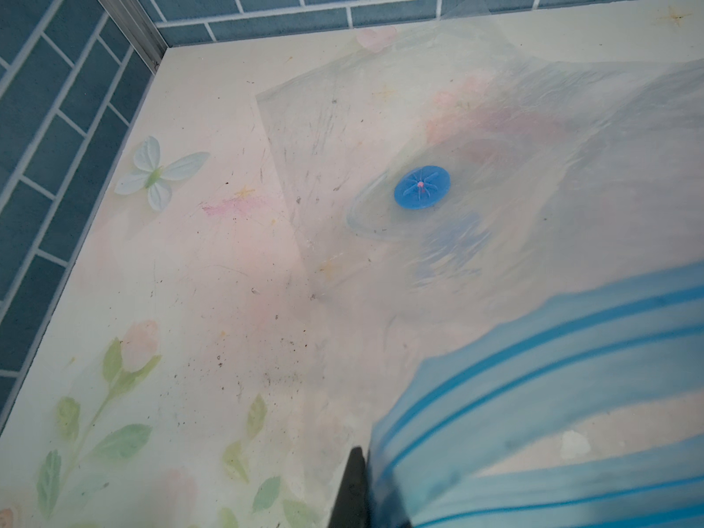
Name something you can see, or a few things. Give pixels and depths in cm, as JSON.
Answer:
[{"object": "pale butterfly", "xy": [158, 172], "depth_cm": 36.0}, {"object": "bag", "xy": [572, 151], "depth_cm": 28.0}]

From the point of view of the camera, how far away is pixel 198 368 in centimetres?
26.0

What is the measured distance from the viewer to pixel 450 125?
0.317 meters

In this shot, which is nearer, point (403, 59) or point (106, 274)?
point (106, 274)

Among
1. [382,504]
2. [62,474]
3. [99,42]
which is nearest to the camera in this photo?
[382,504]

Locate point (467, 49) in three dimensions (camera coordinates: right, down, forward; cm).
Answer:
(13.7, -23.5, 35.7)

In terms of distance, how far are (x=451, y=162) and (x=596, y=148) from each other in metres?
0.135

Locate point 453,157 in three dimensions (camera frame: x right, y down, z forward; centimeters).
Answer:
(10.3, -9.9, 30.0)

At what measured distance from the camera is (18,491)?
0.804ft

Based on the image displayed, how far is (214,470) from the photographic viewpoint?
226 mm

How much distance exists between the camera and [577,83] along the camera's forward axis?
311mm

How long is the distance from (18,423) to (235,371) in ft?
0.658

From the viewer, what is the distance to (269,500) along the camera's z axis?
0.211 m

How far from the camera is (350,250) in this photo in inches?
10.98

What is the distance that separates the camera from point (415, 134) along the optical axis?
319mm

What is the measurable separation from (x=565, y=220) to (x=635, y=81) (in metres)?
0.178

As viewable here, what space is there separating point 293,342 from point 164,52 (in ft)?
1.527

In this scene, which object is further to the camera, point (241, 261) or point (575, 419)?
point (241, 261)
